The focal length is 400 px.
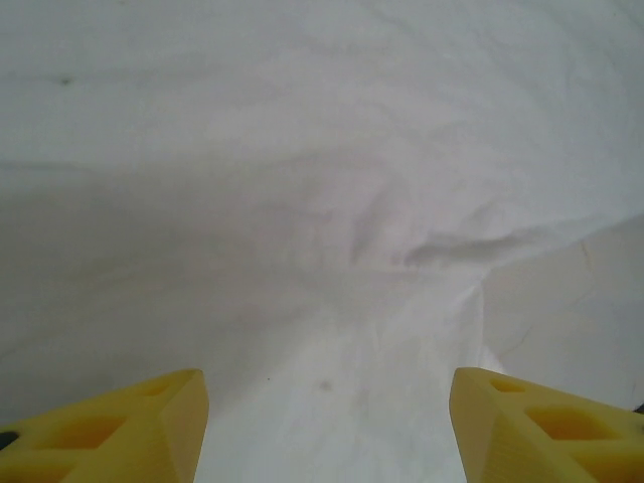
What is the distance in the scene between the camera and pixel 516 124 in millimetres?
257

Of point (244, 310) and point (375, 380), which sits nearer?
point (244, 310)

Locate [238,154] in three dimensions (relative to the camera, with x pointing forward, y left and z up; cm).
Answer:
(16.8, 3.6, 3.7)

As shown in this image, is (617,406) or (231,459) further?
(617,406)

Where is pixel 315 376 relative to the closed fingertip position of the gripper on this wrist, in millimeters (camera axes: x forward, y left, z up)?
(78, 5, -24)

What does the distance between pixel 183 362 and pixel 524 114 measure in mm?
254

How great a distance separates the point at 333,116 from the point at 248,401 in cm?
13.4

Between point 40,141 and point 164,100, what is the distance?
4.6 cm

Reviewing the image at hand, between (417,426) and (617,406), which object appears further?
(617,406)

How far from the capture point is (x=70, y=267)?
136 millimetres

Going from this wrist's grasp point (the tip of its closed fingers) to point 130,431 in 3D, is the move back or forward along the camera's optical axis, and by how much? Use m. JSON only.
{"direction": "back", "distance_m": 0.029}

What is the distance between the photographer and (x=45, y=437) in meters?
0.06

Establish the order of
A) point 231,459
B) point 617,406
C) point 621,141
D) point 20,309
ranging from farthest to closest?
point 621,141
point 617,406
point 231,459
point 20,309

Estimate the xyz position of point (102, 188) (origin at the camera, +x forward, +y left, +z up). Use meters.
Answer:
(0.143, 0.080, 0.019)

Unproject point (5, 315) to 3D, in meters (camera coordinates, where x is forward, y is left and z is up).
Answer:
(0.126, 0.102, -0.024)

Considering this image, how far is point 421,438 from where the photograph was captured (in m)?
0.19

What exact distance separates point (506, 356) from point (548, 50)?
22.0cm

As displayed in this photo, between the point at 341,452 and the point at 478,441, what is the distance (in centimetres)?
11.2

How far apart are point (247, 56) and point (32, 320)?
133 mm

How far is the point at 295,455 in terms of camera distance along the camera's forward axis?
6.46 inches

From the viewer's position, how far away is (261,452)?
0.16 meters

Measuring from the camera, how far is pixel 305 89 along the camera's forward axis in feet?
0.61

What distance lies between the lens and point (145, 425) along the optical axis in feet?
0.22

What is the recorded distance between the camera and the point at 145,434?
0.214 feet

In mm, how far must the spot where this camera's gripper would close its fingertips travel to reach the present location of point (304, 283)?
83

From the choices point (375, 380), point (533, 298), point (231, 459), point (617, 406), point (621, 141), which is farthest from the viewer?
point (621, 141)

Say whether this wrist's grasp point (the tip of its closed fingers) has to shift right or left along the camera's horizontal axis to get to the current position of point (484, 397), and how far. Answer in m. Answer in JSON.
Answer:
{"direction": "right", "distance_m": 0.029}
